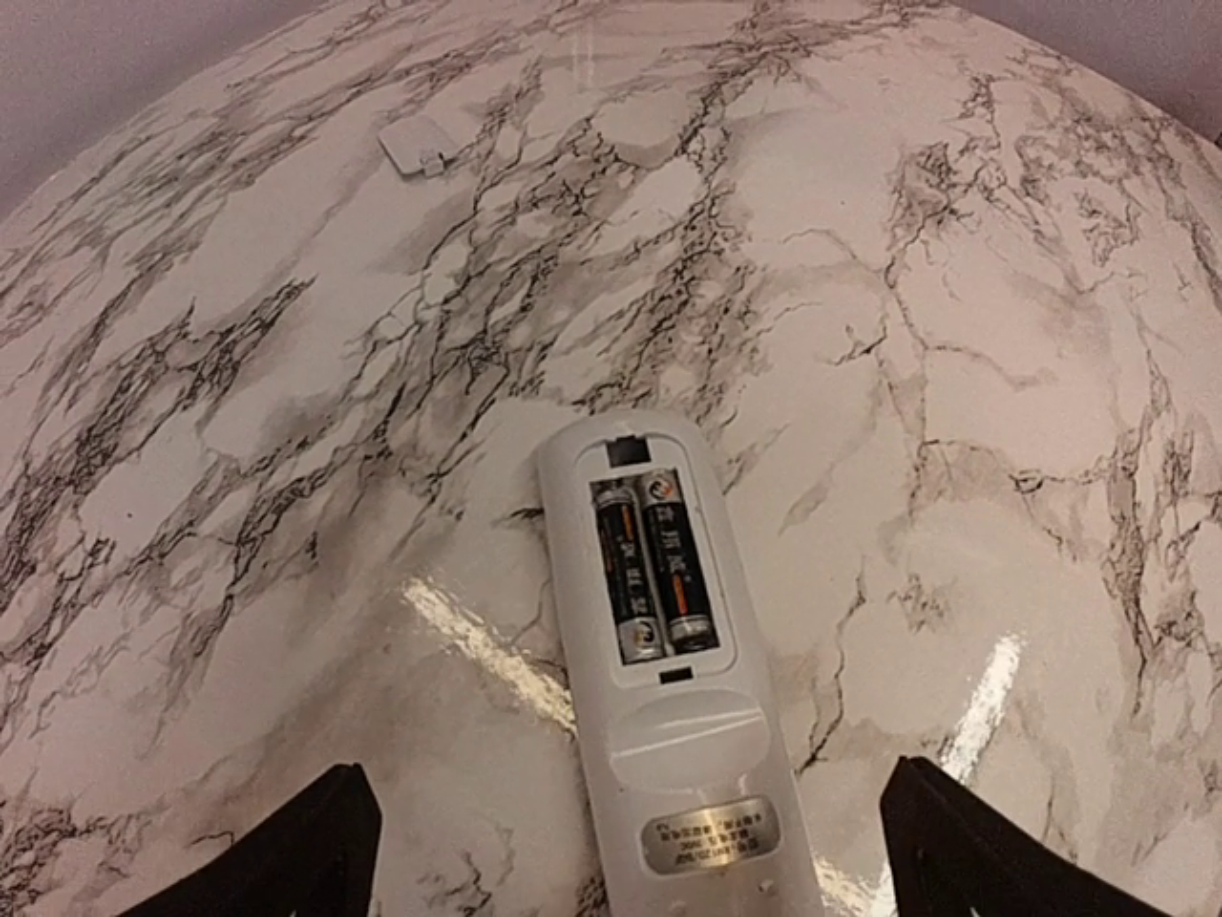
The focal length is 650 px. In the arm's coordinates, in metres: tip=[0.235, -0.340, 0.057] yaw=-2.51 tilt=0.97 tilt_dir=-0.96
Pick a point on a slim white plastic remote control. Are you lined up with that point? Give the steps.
Slim white plastic remote control: pixel (690, 782)
Going straight down, the gripper lands at: (627, 811)
Gap right in the picture ≈ 0.013 m
Gap up in the picture ≈ 0.006 m
Picture right, in the arm's axes = (cos(yaw), sin(yaw)) = (cos(-2.51), sin(-2.51)) = (-0.807, -0.590)
Picture up, in the arm's axes = (-sin(yaw), cos(yaw)) = (0.590, -0.807)
Move = gap right × picture right + gap up × picture up = 0.013 × (-0.807, -0.590) + 0.006 × (0.590, -0.807) = (-0.007, -0.013) m
New position = tip + move = (0.235, -0.340) + (-0.007, -0.013) = (0.228, -0.353) m
Distance to move = √((-0.007)² + (-0.013)²) = 0.015 m
Lined up (within 0.02 m)? 0.015 < 0.02, so yes
